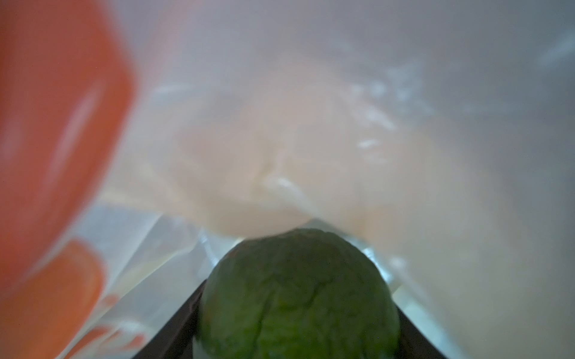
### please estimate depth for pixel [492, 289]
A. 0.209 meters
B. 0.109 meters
B

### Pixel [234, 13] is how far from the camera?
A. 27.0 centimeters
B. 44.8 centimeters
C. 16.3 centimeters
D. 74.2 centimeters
C

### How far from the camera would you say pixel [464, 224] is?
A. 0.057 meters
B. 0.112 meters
B

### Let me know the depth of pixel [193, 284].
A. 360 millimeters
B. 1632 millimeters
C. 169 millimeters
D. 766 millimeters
C

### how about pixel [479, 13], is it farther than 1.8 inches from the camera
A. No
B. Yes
B

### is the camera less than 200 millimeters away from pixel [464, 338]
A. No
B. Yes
B

